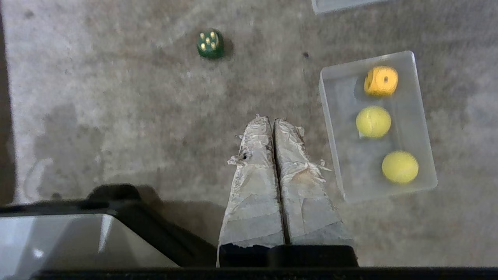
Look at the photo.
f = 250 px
(1) Suppose someone exchanges the positions of the dark green die at <210, 39> and the yellow die at <381, 80>; where would the yellow die at <381, 80> sit relative to the dark green die at <210, 39> in the photo, right or left?
Solution: left
(2) If rows were numbered upward starting from the bottom edge, which of the dark green die at <210, 39> or the ball would be in a higher-numbered row?
Solution: the dark green die
(3) Should I tell a person facing the camera to turn to their left from the dark green die at <210, 39> to find the ball?
Solution: yes
(4) If y coordinates were measured upward from the bottom edge of the photo, which of the ball or the yellow die at <381, 80> would have the larger y?
Solution: the yellow die
